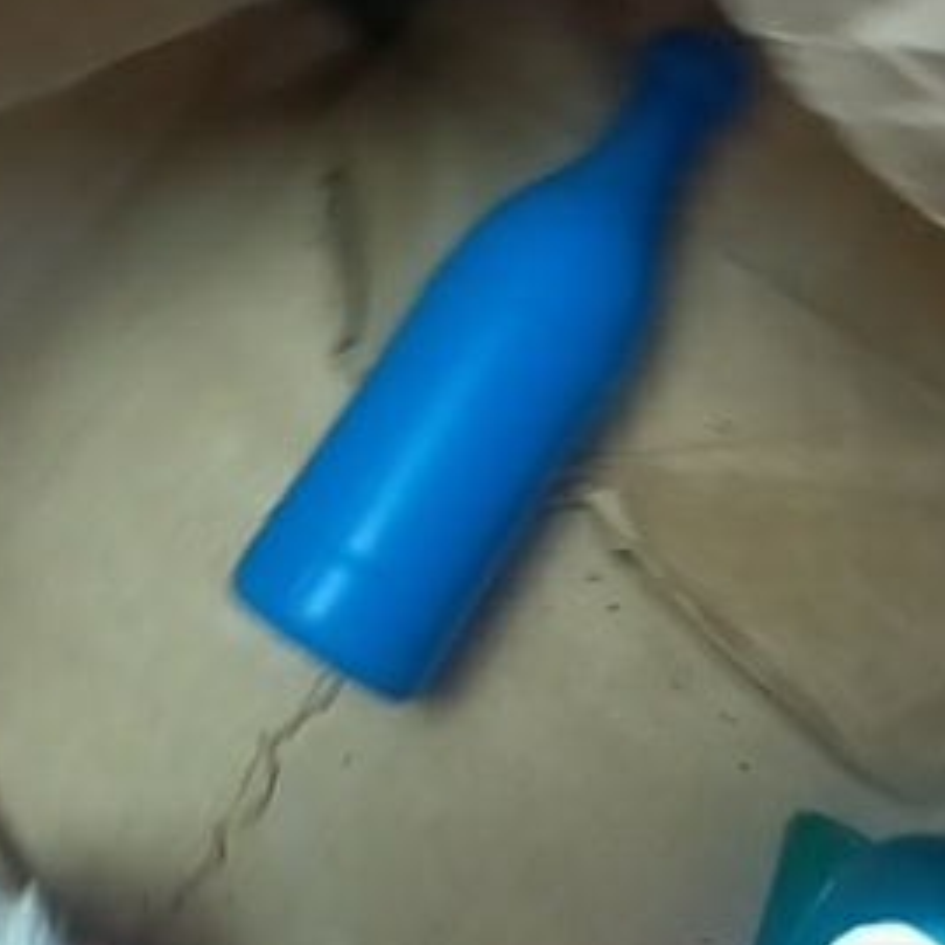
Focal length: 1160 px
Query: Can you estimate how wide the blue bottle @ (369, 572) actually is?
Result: 3.1 cm
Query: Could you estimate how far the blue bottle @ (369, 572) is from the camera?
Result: 15.9 cm
